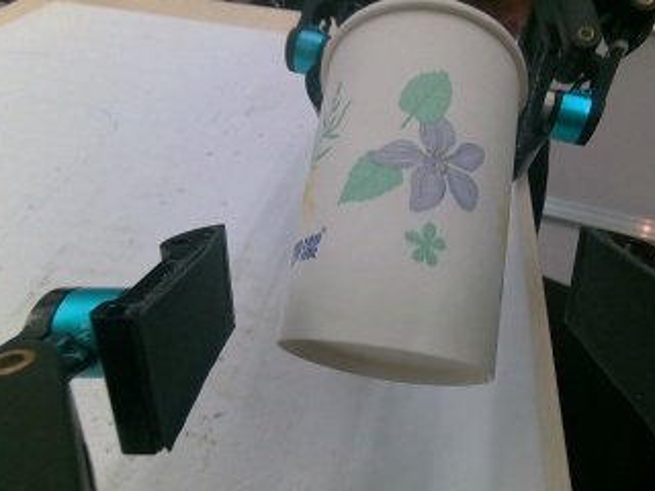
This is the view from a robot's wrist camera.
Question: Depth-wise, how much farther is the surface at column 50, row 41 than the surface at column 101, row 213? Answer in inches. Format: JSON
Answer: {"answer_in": 6.3}

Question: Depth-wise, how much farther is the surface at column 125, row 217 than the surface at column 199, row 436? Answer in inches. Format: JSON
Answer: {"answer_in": 3.5}

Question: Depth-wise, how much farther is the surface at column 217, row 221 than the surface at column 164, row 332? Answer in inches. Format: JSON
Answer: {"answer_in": 8.1}

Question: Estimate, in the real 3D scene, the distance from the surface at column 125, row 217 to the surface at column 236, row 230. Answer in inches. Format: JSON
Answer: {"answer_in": 2.7}

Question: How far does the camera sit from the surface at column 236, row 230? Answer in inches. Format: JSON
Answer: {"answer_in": 10.9}

